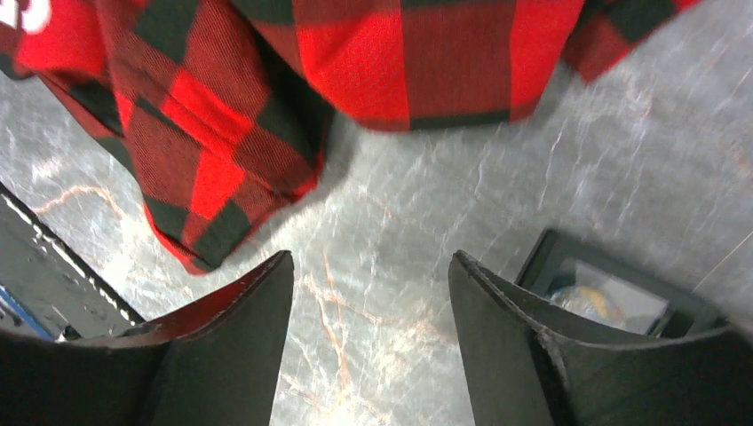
- Camera view: the garment @ (202, 83) left or right of the gripper?
- left
- i need the depth for the garment @ (202, 83)
- 5.9 inches
